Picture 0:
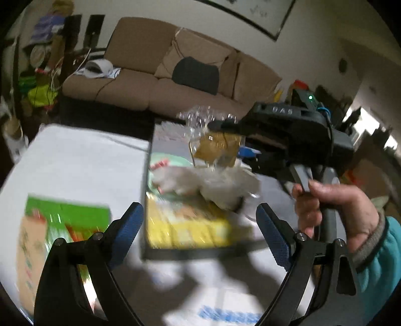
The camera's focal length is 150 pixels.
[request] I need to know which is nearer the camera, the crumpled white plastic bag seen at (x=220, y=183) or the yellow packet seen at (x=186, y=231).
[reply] The yellow packet
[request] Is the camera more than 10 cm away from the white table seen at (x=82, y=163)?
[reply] Yes
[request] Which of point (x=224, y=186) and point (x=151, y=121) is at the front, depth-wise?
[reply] Point (x=224, y=186)
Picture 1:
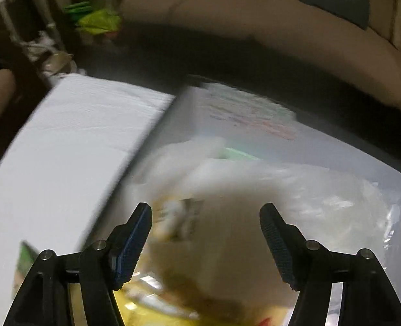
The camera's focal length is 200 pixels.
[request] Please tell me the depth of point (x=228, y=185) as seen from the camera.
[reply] 17.6 cm
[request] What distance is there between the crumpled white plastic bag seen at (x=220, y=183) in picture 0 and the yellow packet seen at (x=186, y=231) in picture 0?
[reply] 12.0 cm
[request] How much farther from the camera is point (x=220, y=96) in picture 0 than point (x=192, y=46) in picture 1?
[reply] 54.2 cm
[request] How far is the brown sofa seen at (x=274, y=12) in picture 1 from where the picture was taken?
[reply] 54.3 cm
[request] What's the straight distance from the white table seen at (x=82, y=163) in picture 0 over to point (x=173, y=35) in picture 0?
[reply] 125.7 cm
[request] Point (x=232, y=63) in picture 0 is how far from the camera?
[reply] 123.7 cm
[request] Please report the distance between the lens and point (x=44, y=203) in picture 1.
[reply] 25.0 cm
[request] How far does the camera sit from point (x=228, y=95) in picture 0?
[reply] 136.4 cm
